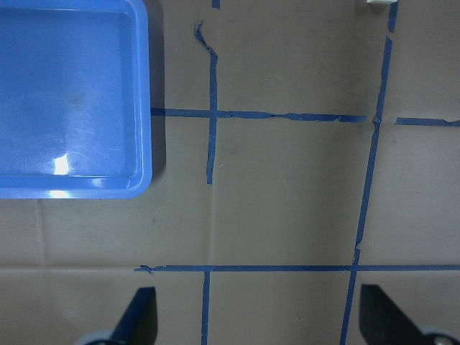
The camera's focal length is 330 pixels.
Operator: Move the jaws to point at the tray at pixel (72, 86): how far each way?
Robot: I'd say 8.8 inches to the left and 5.5 inches up.
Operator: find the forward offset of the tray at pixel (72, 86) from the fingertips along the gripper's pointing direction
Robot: 11.7 inches in the pointing direction.
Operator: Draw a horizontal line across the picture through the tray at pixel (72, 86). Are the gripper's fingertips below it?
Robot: Yes.
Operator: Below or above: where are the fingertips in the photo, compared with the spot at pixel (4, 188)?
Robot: In the photo, the fingertips are below the spot at pixel (4, 188).
